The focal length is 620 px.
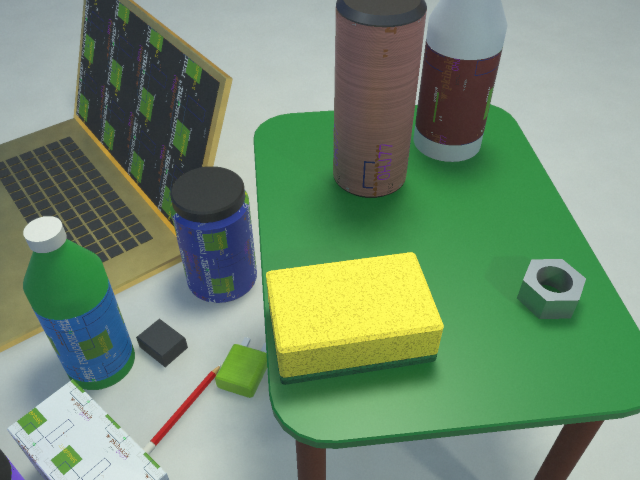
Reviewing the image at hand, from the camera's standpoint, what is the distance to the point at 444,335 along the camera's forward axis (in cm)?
35.3

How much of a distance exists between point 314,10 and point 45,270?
2.856ft

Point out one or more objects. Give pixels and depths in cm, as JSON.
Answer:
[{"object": "can", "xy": [375, 92], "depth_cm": 37.3}, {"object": "pencil", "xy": [180, 411], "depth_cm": 58.8}]

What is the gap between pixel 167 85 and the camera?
0.709 meters

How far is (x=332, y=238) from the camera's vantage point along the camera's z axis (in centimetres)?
40.9

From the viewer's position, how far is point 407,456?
0.564m

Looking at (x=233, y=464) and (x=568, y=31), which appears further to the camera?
(x=568, y=31)

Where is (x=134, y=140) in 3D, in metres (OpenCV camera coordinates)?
(-0.237, -0.127, 0.791)

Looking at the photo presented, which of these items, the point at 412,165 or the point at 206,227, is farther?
the point at 206,227

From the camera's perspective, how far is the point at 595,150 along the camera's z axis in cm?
88.8

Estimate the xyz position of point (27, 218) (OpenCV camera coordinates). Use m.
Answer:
(-0.364, -0.027, 0.770)

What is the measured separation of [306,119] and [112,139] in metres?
0.430

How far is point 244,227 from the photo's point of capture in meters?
0.632

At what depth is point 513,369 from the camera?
33.7 centimetres

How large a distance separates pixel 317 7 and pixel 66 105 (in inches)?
20.66

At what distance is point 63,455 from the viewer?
0.484m

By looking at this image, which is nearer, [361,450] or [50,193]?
[361,450]

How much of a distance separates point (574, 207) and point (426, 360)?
549mm
